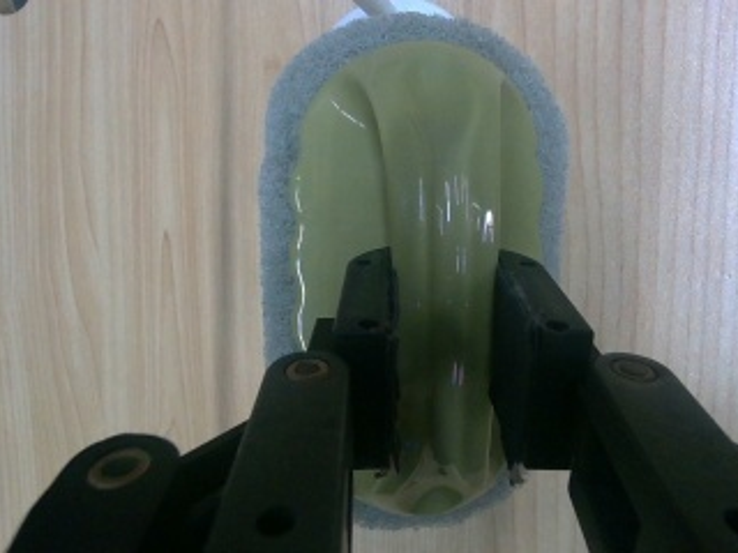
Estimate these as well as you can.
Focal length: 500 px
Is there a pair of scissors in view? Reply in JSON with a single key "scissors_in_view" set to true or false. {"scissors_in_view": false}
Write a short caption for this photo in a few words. Black gripper around a green-handled scrubber
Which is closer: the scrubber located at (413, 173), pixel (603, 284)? the scrubber located at (413, 173)
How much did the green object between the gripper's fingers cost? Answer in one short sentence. The photo doesn't show what it cost, so I can't tell.
